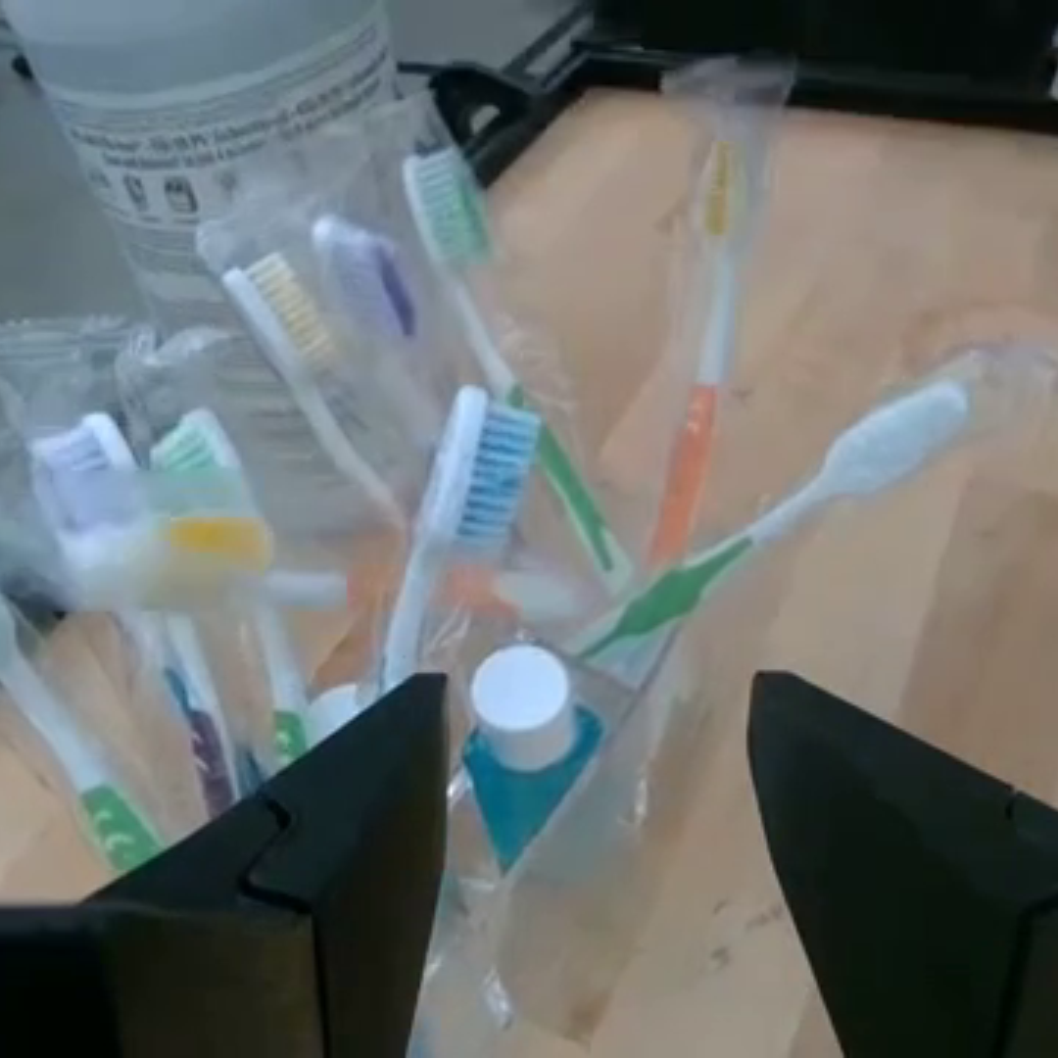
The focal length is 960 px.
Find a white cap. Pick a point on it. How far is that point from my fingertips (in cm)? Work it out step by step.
Where the fingertips would meet: pixel (595, 704), depth ≈ 11.0 cm
White cap: pixel (521, 680), depth ≈ 21.6 cm
Forward = object depth - fingertip depth = 21.6 - 11.0 = 10.6 cm
Right of the fingertips ≈ -0.7 cm
Down from the fingertips ≈ 1.3 cm
Distance = √(forward² + right² + down²) = √(10.6² + (-0.7)² + 1.3²) = 10.7 cm
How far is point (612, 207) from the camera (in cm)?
52.9
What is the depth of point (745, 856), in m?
0.279
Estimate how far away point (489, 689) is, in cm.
21.6
